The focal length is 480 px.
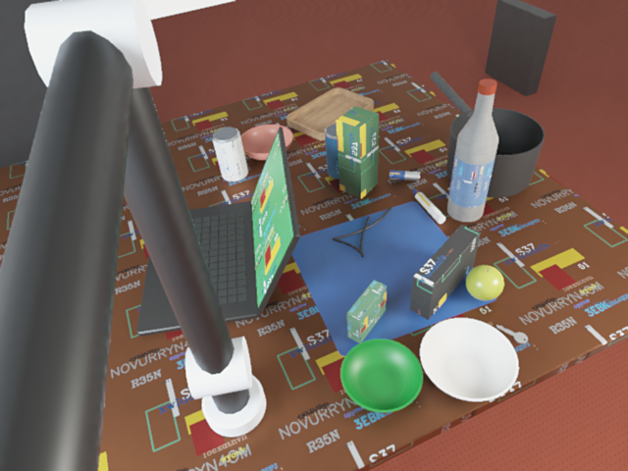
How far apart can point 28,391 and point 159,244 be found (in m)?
0.304

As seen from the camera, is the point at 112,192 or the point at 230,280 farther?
the point at 230,280

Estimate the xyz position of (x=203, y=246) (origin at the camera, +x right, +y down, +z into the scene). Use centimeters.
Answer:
(-23.6, 2.4, 102.5)

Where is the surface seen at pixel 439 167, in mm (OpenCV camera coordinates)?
(308, -168, 1181)

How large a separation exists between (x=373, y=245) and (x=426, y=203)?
16.5 cm

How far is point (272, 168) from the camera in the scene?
989 millimetres

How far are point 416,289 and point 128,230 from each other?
674 mm

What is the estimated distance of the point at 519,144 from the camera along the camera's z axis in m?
1.156

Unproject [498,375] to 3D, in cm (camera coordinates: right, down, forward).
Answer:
(29.3, 22.1, 75.8)

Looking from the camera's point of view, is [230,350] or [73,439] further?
[230,350]

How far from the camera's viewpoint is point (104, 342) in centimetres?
23.5

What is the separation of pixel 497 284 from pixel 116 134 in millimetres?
714

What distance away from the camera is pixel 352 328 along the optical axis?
0.816 m

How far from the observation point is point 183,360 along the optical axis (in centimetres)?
84.0

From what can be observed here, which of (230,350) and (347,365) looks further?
(347,365)

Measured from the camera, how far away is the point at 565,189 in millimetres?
1083

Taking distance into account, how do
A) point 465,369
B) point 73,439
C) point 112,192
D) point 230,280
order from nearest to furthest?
point 73,439
point 112,192
point 465,369
point 230,280

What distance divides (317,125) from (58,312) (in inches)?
47.32

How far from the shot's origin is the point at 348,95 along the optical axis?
146.0 centimetres

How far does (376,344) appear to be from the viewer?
2.634 feet

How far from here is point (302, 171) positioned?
121.5cm

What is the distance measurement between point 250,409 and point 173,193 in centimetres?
40.2

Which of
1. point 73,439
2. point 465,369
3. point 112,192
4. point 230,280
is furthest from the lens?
point 230,280
